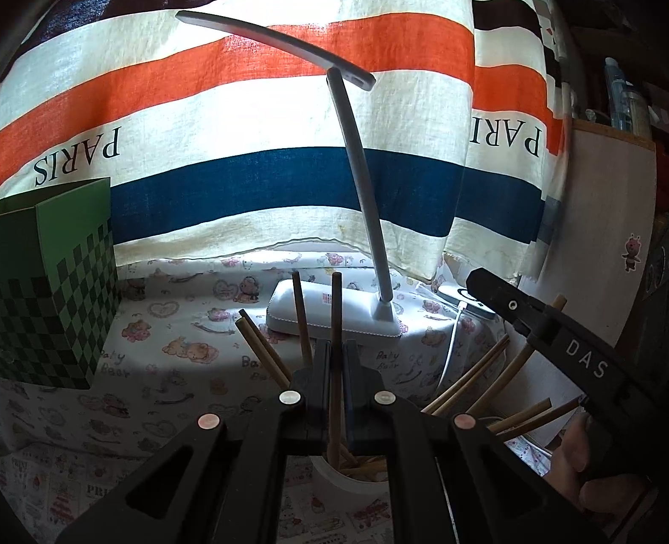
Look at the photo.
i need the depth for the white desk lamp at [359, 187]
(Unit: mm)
Roughly 210 mm from the viewpoint.
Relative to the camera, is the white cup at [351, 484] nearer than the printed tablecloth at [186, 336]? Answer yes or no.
Yes.
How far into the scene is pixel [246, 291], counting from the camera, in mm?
Depth: 281 mm.
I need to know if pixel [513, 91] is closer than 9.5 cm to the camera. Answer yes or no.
No.
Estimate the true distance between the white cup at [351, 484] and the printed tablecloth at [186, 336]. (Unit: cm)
Around 18.3 cm, point to point.
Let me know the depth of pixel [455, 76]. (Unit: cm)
Close to 15.4 cm.
